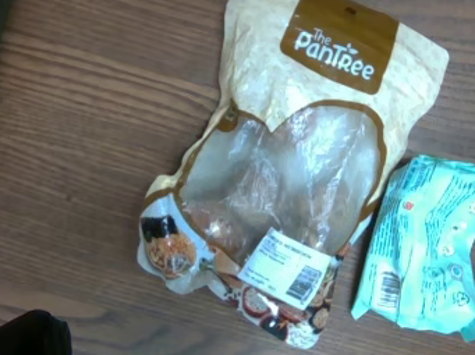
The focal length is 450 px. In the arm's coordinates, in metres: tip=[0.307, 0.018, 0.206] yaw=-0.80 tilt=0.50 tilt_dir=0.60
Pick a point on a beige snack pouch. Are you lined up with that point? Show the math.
Beige snack pouch: pixel (254, 220)
Going straight down, the gripper lands at: (248, 243)
Error right in the image ≈ 0.003 m
Error up in the image ≈ 0.014 m
Image right, in the arm's axes = (cos(yaw), sin(yaw)) = (cos(-0.80), sin(-0.80)) = (0.697, -0.717)
Image up, in the arm's axes = (-sin(yaw), cos(yaw)) = (0.717, 0.697)
Move = error right * image right + error up * image up = 0.003 * (0.697, -0.717) + 0.014 * (0.717, 0.697) = (0.012, 0.008) m
Goal = tip + move = (0.307, 0.018) + (0.012, 0.008) = (0.319, 0.026) m
Distance to move = sqrt(0.012^2 + 0.008^2) = 0.014 m
Lined up (within 0.02 m)? 0.014 < 0.02, so yes
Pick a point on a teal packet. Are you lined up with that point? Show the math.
Teal packet: pixel (446, 195)
Going straight down, the gripper lands at: (248, 243)
Error right in the image ≈ 0.123 m
Error up in the image ≈ 0.031 m
Image right, in the arm's axes = (cos(yaw), sin(yaw)) = (cos(-0.80), sin(-0.80)) = (0.697, -0.717)
Image up, in the arm's axes = (-sin(yaw), cos(yaw)) = (0.717, 0.697)
Move = error right * image right + error up * image up = 0.123 * (0.697, -0.717) + 0.031 * (0.717, 0.697) = (0.108, -0.067) m
Goal = tip + move = (0.307, 0.018) + (0.108, -0.067) = (0.415, -0.049) m
Distance to move = sqrt(0.108^2 + (-0.067)^2) = 0.127 m
Lined up (within 0.02 m)? 0.127 >= 0.02, so no
